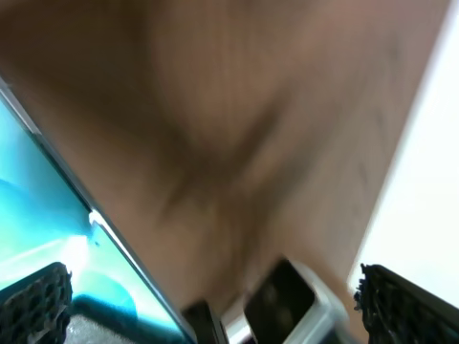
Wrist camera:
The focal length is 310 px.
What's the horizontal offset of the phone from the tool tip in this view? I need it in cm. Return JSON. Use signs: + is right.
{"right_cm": -7.3}
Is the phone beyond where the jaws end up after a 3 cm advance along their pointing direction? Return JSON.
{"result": false}
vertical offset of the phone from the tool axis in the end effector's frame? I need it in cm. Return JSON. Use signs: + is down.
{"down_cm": -1.1}
